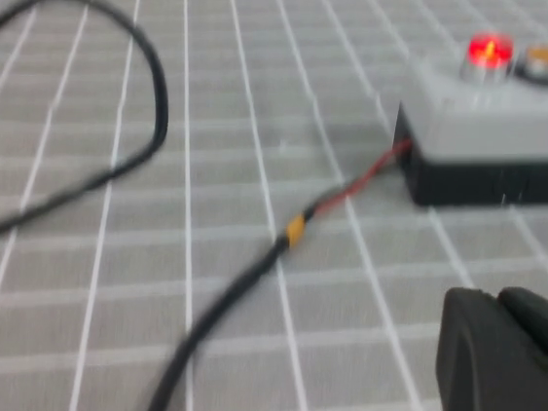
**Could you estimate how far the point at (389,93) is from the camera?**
46.9 cm

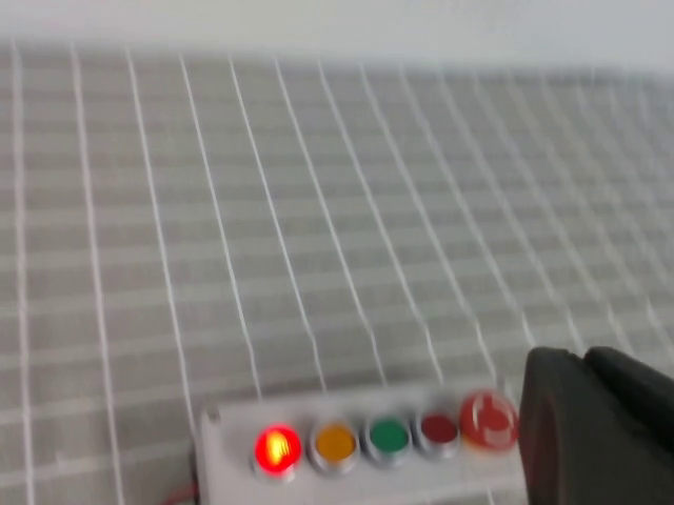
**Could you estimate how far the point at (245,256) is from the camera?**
50.7 cm

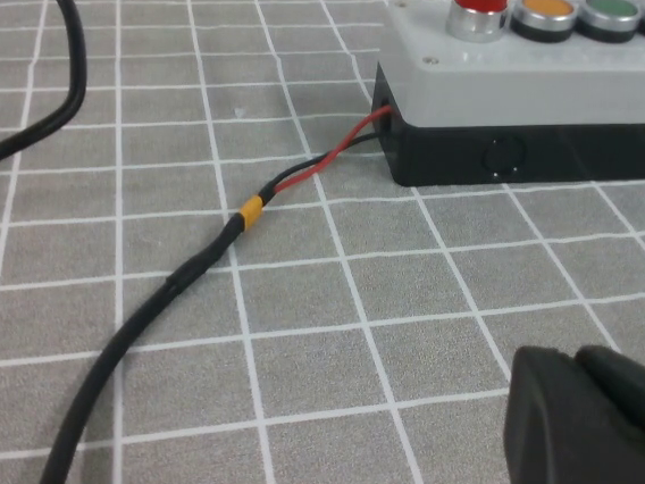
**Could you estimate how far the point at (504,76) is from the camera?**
31.9 cm

